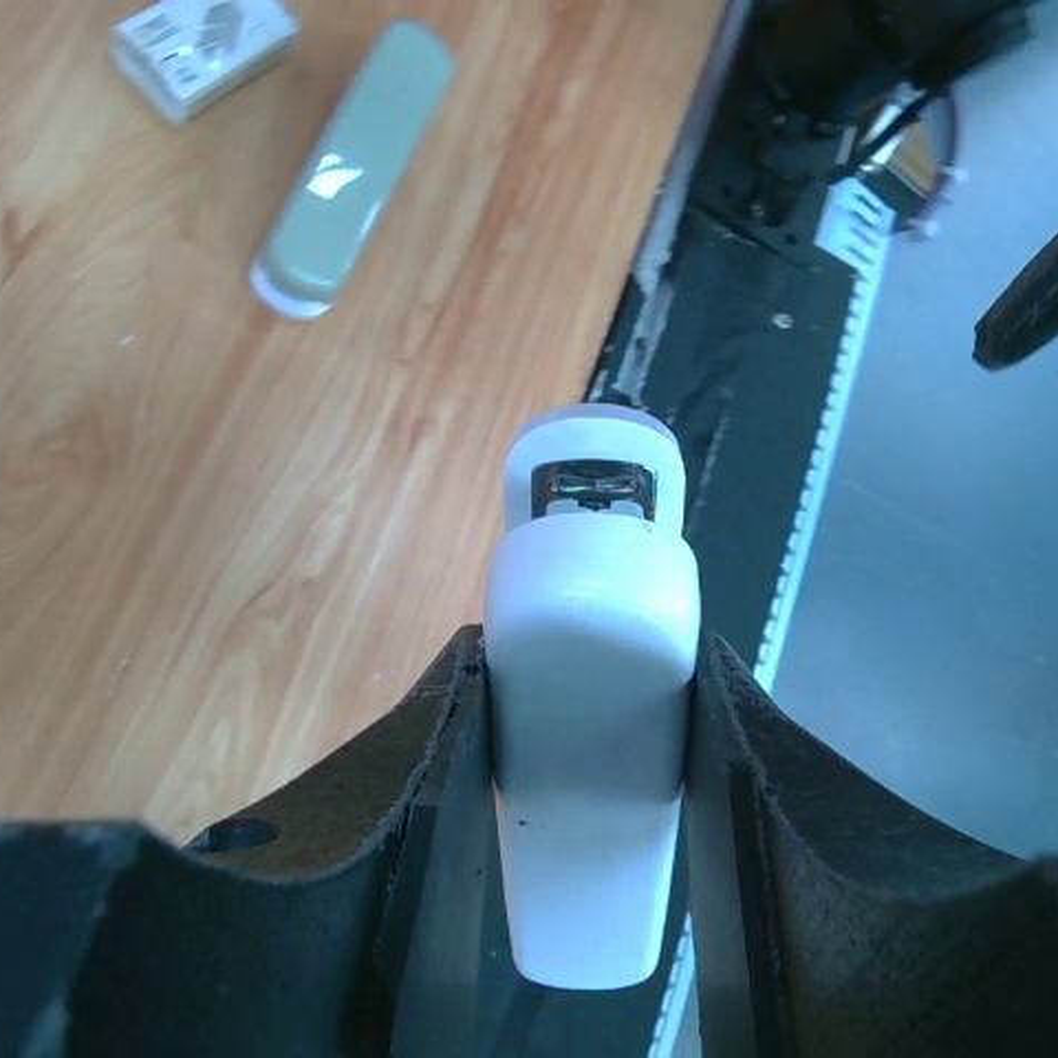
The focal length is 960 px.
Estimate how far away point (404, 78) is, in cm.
32.3
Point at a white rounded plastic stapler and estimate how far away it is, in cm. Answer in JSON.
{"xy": [594, 578], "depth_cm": 11.6}
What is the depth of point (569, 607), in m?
0.115
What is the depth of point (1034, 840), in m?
0.510
